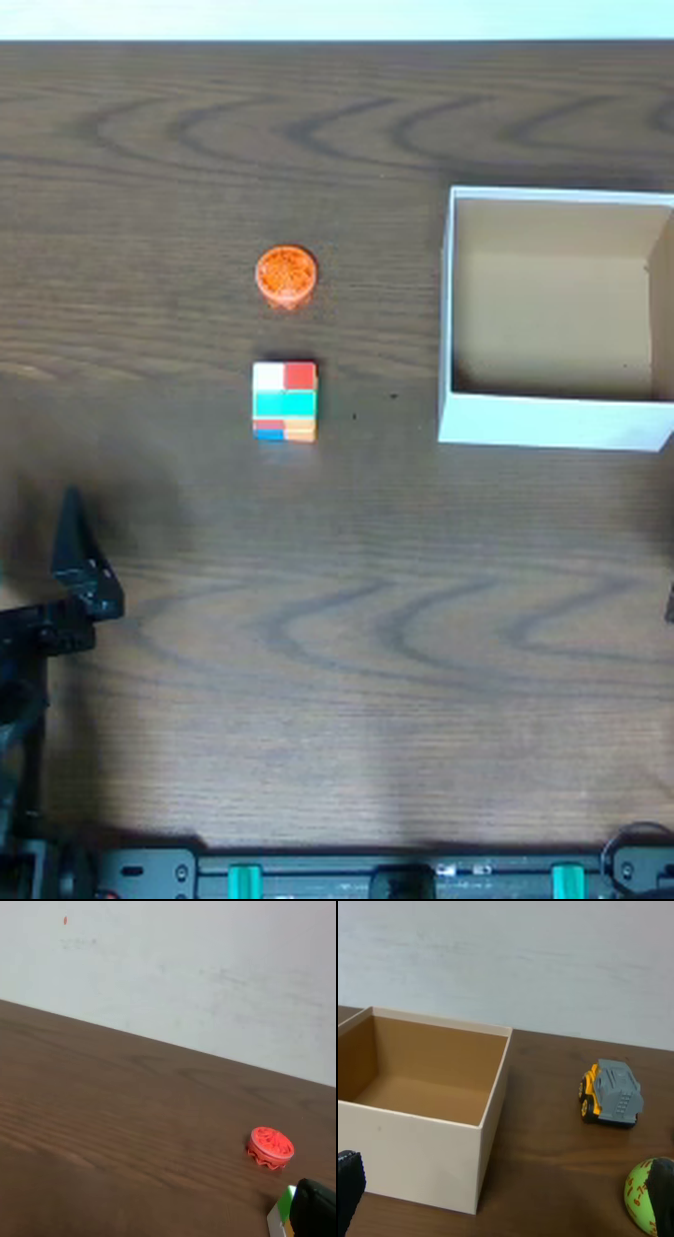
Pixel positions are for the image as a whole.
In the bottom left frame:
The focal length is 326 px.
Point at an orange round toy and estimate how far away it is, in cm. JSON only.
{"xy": [270, 1147], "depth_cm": 37.7}
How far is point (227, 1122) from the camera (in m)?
0.442
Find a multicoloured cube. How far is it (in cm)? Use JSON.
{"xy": [281, 1220], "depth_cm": 28.6}
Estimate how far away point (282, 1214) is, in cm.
28.8
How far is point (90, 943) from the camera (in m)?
0.541
